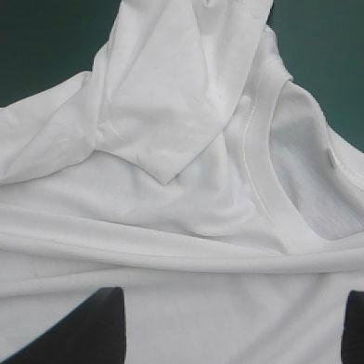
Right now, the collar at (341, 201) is 235 millimetres from the gripper tips.
